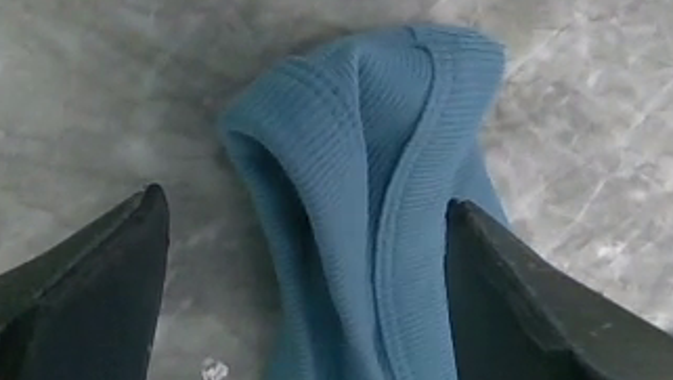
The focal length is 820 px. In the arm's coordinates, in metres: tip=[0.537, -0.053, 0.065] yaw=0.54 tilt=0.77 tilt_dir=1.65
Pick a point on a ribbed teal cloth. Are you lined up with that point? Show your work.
Ribbed teal cloth: at (351, 143)
Spot straight below the gripper: (240, 161)
Offset right in the image ≈ 0.023 m
Offset up in the image ≈ 0.005 m
Image right, in the arm's axes = (cos(yaw), sin(yaw)) = (cos(0.54), sin(0.54)) = (0.858, 0.514)
Image up, in the arm's axes = (-sin(yaw), cos(yaw)) = (-0.514, 0.858)
Move = offset right × image right + offset up × image up = 0.023 × (0.858, 0.514) + 0.005 × (-0.514, 0.858) = (0.017, 0.016) m
Goal = tip + move = (0.537, -0.053) + (0.017, 0.016) = (0.554, -0.037) m
Distance to move = √(0.017² + 0.016²) = 0.023 m
Lined up (within 0.02 m)? 0.023 ≥ 0.02, so no
